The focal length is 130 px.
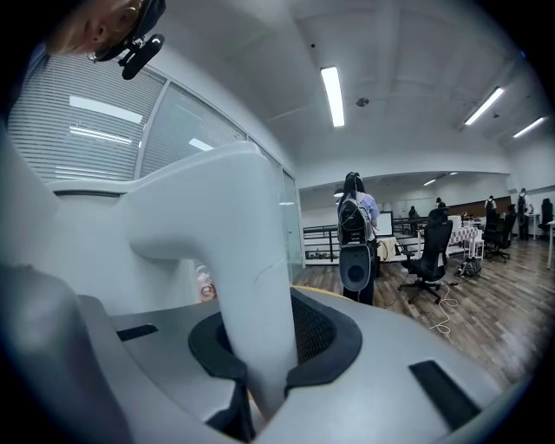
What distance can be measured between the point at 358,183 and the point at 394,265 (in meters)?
2.44

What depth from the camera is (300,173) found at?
3.33 m

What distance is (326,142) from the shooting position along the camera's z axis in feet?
9.84

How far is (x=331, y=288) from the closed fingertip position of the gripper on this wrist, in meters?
2.40

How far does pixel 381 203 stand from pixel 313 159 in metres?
2.82

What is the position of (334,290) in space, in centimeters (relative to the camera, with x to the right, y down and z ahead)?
(92.1, 112.7, 195.1)

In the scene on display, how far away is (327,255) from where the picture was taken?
383.7 centimetres

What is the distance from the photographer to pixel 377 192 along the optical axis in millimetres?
3819

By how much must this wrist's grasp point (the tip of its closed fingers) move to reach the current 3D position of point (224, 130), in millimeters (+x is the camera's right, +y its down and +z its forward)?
(-558, -1012, 1024)

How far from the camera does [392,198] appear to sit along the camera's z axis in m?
3.58

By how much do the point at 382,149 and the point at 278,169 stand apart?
2654mm

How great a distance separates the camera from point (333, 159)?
2978 millimetres

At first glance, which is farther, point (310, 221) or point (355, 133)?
point (310, 221)

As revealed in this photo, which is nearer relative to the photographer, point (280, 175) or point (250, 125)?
point (250, 125)

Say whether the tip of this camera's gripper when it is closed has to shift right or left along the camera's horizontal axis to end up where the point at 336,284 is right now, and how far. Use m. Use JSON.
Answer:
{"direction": "right", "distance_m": 1.065}

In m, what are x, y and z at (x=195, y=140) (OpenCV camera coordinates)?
(-0.668, -0.661, 0.845)

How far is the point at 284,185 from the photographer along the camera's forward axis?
2.56 metres

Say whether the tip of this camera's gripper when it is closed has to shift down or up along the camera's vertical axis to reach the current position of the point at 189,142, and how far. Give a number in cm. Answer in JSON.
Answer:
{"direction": "up", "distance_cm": 67.3}

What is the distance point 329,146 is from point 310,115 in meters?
0.94

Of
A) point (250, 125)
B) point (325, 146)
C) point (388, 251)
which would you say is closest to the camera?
point (250, 125)

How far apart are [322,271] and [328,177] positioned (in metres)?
2.28

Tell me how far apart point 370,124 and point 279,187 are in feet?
9.66

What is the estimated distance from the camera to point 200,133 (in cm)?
88.3

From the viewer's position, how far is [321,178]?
3.12 m

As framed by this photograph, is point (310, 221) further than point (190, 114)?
Yes

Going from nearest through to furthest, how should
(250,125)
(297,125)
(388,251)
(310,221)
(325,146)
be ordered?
1. (250,125)
2. (388,251)
3. (297,125)
4. (325,146)
5. (310,221)

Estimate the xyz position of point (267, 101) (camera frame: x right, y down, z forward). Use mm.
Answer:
(-226, -2405, 2042)
